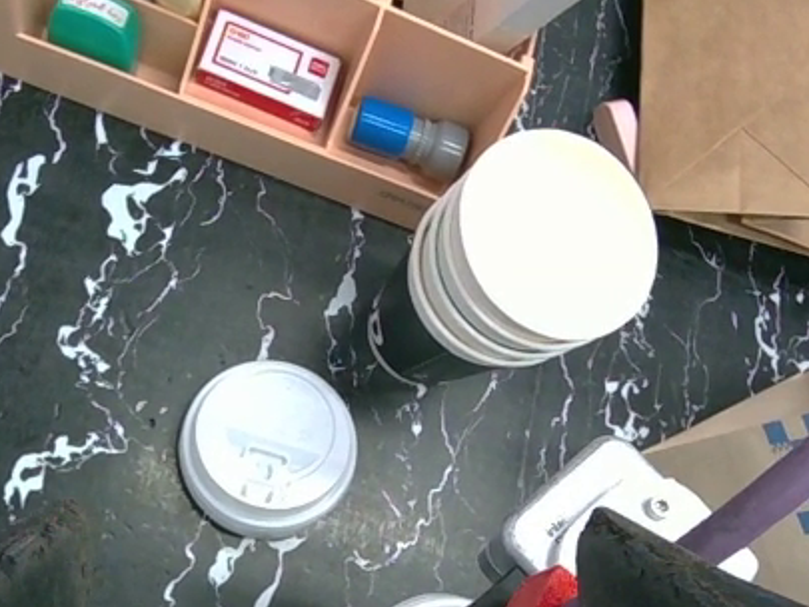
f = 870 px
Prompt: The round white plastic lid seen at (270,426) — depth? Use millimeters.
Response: 428 millimeters.

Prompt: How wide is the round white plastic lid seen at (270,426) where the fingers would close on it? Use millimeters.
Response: 87 millimeters.

